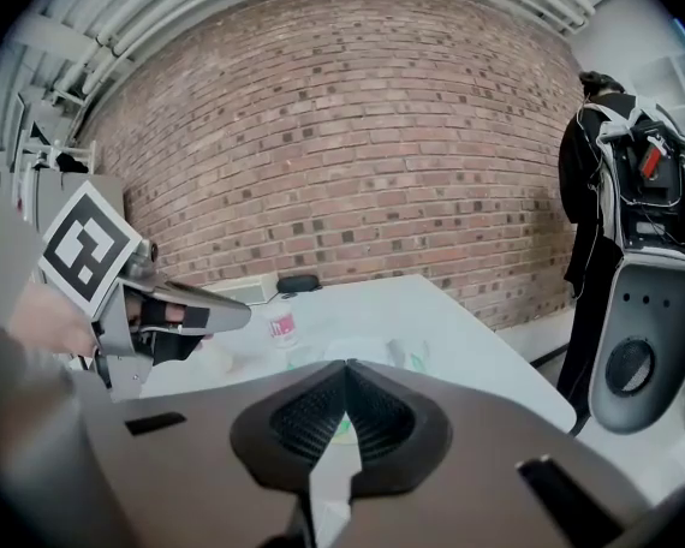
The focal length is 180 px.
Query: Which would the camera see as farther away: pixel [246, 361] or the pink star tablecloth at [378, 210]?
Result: No pink star tablecloth in view, so I can't say.
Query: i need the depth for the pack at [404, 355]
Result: 194 millimeters
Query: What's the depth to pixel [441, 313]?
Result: 353 millimeters
